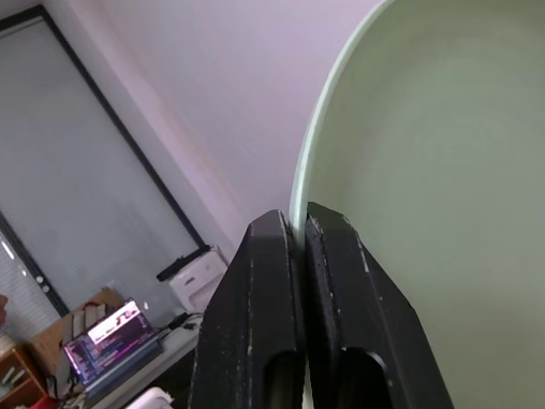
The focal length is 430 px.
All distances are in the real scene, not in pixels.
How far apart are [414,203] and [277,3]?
0.893m

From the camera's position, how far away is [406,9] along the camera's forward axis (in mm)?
115

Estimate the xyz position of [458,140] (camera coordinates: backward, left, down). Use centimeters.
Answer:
(-13.7, -6.0, -2.1)

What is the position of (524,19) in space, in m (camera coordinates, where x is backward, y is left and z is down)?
(-0.144, -0.086, -0.063)

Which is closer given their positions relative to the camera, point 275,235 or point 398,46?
point 275,235

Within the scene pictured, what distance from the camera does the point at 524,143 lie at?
0.492 ft

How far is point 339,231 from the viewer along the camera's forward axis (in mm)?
79

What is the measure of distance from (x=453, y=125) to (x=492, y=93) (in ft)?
0.074

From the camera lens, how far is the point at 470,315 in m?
0.133

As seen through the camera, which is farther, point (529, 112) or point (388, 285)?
point (529, 112)

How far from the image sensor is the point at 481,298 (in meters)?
0.135

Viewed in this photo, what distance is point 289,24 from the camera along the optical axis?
3.009 ft

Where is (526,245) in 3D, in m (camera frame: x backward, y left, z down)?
(-0.145, -0.085, 0.014)

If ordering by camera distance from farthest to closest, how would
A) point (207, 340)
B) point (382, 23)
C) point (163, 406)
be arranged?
point (163, 406)
point (382, 23)
point (207, 340)

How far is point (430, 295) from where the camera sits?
129 mm

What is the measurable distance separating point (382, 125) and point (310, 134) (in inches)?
1.62

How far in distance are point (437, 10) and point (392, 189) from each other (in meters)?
0.055

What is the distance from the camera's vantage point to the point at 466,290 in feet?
0.438

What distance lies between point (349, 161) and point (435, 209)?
3.6cm

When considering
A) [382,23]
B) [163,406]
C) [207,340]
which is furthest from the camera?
[163,406]

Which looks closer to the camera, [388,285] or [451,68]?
[388,285]

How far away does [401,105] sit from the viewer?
127mm

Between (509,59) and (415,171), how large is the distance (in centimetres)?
5.8
